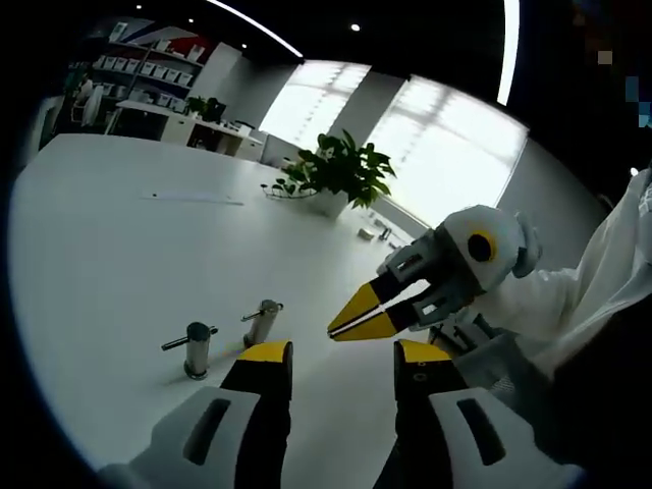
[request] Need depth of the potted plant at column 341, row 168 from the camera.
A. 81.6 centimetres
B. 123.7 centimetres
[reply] A
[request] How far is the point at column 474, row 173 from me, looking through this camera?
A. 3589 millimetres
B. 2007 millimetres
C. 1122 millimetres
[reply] B
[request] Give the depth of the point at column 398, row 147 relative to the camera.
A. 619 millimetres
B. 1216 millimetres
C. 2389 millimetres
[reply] C
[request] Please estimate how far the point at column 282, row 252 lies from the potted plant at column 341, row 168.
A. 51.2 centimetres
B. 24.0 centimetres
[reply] A
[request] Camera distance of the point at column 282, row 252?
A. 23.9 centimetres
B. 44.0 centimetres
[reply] B
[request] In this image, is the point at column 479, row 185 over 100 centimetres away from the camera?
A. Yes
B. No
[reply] A
